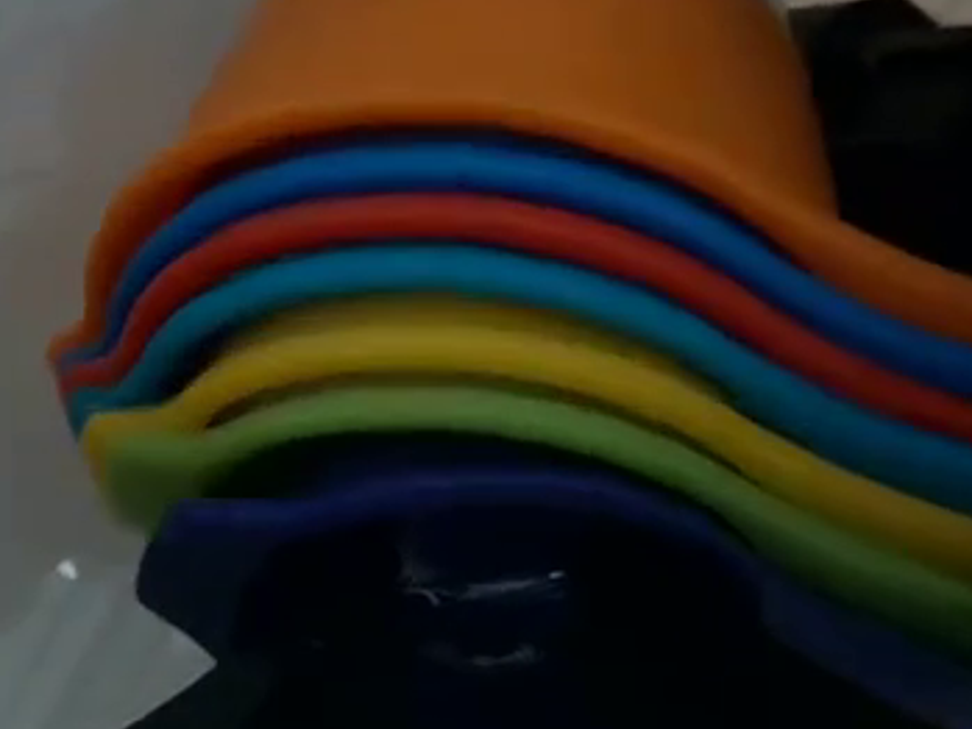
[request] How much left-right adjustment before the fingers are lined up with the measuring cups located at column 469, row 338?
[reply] Left 0.2in.
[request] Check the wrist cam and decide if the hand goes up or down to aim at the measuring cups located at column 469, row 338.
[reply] Up.
